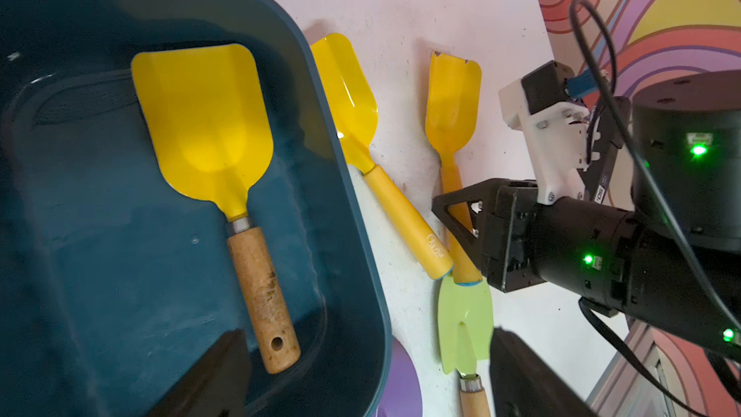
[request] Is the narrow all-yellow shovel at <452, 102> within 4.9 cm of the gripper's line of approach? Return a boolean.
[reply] False
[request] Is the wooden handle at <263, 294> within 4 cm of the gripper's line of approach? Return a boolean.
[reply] False
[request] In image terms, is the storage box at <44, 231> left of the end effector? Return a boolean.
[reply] True
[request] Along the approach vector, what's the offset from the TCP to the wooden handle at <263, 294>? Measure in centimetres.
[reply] The axial distance from the jaws to the wooden handle at <263, 294> is 8.1 cm.
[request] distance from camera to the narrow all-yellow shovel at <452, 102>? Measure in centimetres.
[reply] From where the picture was taken, the narrow all-yellow shovel at <452, 102> is about 32.0 cm away.
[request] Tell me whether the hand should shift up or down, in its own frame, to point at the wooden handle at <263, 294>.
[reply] For pointing at the wooden handle at <263, 294>, the required vertical shift in the gripper's own frame is down.
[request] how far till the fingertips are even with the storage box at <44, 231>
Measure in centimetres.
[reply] Ignoring sideways offset, the storage box at <44, 231> is ahead of the fingertips along the gripper's pointing direction by 7.5 cm.
